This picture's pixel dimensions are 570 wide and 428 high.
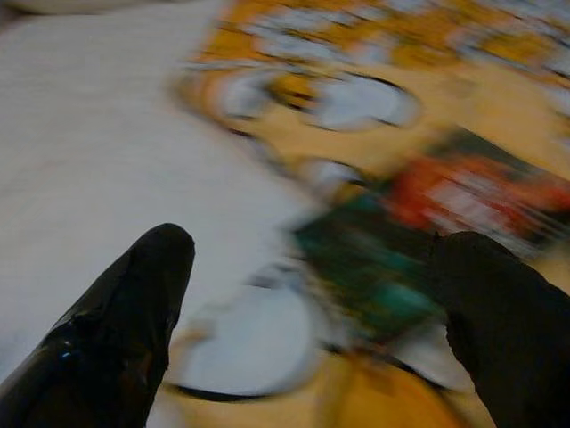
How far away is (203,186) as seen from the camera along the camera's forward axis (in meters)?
0.390

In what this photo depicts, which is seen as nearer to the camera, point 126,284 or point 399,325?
point 126,284

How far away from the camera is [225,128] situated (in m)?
0.466

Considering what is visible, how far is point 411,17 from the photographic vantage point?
0.638m

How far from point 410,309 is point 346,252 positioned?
0.209 feet

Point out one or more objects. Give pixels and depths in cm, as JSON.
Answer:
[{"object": "flat dark green packet", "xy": [392, 267], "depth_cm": 25.8}]

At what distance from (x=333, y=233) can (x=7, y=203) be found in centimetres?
38.3

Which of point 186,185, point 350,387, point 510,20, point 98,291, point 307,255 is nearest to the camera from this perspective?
point 98,291

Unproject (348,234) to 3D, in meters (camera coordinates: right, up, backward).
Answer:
(0.051, -0.020, -0.287)

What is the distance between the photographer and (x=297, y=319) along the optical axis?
0.251m

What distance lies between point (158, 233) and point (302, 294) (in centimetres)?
18.5

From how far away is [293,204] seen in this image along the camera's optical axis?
35.1 cm

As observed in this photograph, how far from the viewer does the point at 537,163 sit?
10.78 inches

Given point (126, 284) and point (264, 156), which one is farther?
point (264, 156)

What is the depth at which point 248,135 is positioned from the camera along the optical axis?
0.436m

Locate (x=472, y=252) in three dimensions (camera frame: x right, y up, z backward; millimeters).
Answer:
(45, -10, -86)

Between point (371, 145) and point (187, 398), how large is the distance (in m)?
0.255

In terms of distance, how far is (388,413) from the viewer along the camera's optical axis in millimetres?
209
